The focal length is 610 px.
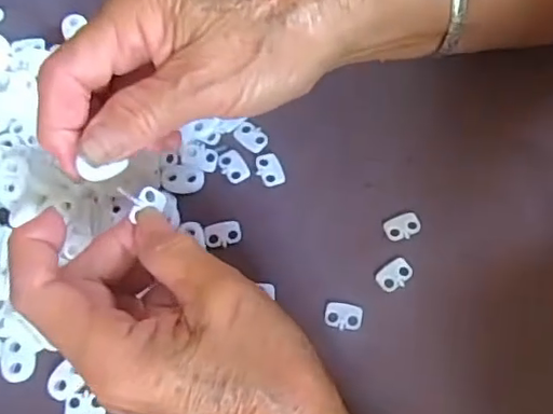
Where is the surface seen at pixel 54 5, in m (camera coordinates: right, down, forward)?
(-0.129, -0.118, 0.376)

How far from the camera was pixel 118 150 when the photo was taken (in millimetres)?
254

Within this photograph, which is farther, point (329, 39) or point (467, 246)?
point (467, 246)

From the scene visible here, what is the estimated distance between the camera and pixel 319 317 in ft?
1.000

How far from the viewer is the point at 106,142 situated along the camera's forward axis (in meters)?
0.250

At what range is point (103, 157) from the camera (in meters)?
0.252

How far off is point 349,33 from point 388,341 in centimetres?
15.0

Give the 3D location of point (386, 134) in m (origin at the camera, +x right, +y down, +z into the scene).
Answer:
(0.061, -0.040, 0.331)

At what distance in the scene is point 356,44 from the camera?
27.4cm

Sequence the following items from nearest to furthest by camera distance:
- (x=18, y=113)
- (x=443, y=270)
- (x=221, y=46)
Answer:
(x=221, y=46) < (x=443, y=270) < (x=18, y=113)

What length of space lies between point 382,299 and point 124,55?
0.546 feet

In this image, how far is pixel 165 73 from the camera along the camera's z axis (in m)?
0.245

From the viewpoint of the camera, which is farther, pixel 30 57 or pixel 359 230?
pixel 30 57

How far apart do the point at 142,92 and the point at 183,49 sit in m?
0.023

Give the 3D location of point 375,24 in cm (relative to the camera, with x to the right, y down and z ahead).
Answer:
(4.4, -8.2, 27.0)

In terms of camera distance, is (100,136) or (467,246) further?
(467,246)

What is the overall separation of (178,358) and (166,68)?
0.112 meters

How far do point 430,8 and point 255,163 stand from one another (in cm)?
12.1

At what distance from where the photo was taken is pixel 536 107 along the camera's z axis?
1.077ft

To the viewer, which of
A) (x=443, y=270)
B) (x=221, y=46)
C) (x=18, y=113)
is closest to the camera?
(x=221, y=46)

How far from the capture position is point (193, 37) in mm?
242

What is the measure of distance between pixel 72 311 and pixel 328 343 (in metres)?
0.129

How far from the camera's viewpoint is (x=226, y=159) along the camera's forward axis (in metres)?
0.336
